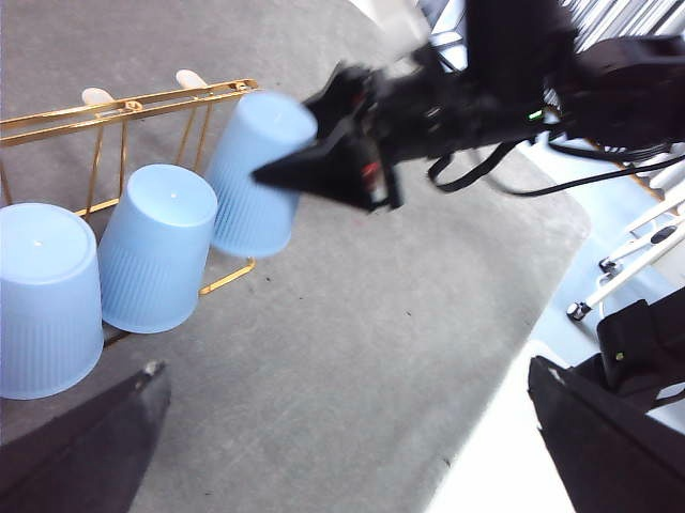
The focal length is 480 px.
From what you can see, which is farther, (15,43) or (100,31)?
(100,31)

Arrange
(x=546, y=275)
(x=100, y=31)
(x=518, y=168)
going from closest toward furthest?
(x=100, y=31), (x=546, y=275), (x=518, y=168)

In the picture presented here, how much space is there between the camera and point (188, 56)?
0.66 metres

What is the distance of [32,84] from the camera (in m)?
0.51

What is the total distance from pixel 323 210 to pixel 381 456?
0.29m

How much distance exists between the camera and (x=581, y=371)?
0.55m

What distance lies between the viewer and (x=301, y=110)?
0.36m

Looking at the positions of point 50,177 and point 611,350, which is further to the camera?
point 611,350

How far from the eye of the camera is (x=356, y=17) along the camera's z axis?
965 millimetres

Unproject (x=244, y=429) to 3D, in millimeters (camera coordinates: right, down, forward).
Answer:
(-86, 140, 397)

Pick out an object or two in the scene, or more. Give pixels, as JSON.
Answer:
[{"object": "holder", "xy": [140, 100]}]

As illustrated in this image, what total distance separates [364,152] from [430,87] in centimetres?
6.1

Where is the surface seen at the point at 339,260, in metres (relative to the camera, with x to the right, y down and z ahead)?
(-0.012, 0.003, 0.556)

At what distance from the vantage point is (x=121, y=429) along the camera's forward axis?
0.332ft

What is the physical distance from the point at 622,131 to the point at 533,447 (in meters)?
0.34

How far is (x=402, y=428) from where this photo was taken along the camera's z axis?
0.46 metres

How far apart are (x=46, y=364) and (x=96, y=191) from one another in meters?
0.23

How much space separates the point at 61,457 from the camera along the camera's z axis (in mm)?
84
